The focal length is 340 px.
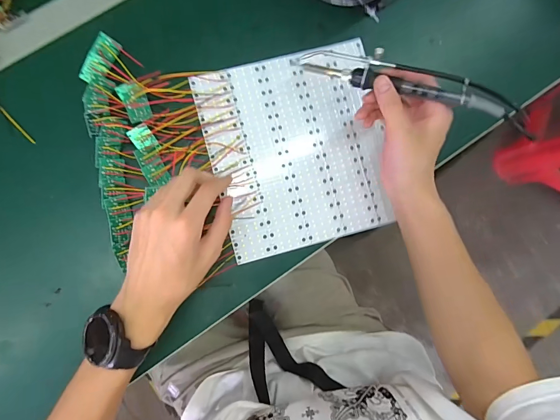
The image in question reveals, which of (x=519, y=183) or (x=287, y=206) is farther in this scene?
(x=519, y=183)

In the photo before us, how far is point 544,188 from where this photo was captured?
127.2 cm

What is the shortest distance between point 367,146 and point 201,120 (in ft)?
0.700

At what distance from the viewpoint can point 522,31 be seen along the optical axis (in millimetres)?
617

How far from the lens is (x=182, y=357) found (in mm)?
540

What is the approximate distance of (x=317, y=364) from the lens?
1.672 ft

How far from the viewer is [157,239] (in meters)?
0.297

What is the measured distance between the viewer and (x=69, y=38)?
409 mm

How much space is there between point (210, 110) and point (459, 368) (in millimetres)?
418

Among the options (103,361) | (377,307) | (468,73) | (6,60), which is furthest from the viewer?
(377,307)

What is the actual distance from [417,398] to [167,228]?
32.0 cm

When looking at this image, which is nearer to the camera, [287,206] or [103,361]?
[103,361]

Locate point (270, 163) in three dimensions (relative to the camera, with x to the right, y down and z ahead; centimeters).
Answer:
(-1.4, -5.8, 43.1)

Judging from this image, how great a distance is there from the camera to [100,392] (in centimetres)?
30.6

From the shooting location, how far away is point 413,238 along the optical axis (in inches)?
15.92

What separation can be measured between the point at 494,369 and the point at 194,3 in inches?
21.96

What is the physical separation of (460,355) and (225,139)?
0.367m

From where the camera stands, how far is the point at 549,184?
124.6cm

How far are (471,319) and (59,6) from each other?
61.3 cm

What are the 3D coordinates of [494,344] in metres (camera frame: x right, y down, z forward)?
(0.226, 0.144, 0.391)

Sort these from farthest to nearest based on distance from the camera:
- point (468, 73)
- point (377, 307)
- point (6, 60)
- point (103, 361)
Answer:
point (377, 307)
point (468, 73)
point (6, 60)
point (103, 361)

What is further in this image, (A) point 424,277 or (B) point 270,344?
(B) point 270,344

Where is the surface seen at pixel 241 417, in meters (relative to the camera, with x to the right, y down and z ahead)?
(-0.048, 0.248, 0.412)
